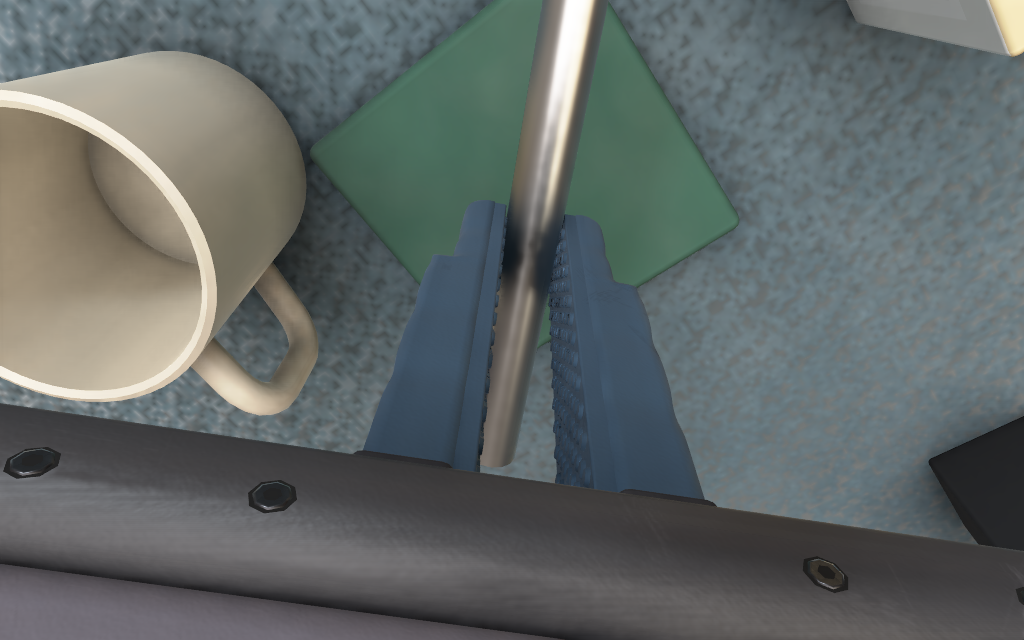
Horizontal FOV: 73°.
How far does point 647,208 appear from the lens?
26.6 cm

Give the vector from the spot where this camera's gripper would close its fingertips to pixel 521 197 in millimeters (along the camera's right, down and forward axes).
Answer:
(-2, -11, -19)

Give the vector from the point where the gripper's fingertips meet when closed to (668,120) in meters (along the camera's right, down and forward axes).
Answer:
(0.051, -0.050, 0.043)

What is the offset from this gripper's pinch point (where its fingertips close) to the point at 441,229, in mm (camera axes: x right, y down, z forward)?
(-32, -13, 65)

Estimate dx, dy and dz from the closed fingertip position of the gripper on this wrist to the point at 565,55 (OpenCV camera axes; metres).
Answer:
(0.008, -0.042, -0.037)

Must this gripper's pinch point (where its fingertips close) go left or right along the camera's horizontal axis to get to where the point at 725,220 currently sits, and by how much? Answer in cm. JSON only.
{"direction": "right", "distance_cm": 7.7}

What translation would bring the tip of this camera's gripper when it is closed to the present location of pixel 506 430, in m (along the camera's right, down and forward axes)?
(-0.007, 0.057, 0.015)

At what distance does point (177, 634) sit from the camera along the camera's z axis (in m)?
0.056

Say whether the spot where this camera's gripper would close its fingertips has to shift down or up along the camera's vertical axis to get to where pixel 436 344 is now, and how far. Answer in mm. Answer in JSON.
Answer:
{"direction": "down", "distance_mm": 26}

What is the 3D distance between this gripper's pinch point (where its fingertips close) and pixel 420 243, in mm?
80

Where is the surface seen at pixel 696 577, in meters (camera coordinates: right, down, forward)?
(0.019, 0.026, 0.071)

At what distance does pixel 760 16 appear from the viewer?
0.790 ft

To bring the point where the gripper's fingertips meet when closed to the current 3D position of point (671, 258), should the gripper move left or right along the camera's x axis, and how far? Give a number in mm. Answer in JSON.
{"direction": "right", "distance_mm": 58}

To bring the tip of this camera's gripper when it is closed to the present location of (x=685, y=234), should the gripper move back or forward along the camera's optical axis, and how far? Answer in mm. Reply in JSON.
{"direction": "forward", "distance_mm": 63}

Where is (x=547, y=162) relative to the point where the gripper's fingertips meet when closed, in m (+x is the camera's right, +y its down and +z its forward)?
(0.004, -0.019, -0.025)

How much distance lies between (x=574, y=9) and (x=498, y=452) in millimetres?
133

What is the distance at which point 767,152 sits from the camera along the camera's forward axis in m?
0.263

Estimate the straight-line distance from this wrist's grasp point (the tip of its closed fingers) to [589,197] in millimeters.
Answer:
67
